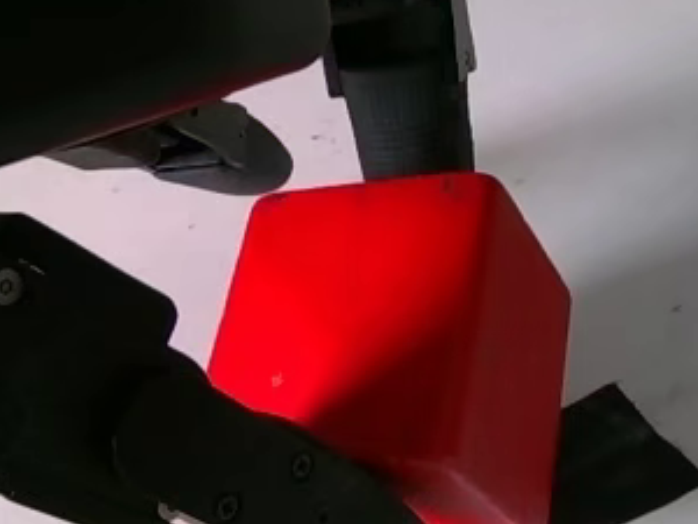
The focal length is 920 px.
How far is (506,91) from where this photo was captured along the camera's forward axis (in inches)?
10.94

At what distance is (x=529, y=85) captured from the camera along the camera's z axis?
279mm

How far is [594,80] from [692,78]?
26 mm

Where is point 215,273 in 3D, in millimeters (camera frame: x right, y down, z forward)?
(-35, 3, 234)

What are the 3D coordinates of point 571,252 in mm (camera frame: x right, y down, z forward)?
(52, -2, 225)

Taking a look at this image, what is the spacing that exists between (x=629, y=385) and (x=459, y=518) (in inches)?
2.71

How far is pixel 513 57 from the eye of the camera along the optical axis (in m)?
0.291

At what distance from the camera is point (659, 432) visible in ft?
0.609

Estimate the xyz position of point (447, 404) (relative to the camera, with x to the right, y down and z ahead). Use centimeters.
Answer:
(1.3, 2.0, 12.8)

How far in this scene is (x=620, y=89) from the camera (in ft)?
0.889

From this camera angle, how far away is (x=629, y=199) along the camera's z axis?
0.236 m

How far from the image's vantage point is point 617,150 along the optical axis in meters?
0.252

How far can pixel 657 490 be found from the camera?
0.176 meters

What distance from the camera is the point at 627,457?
182 mm
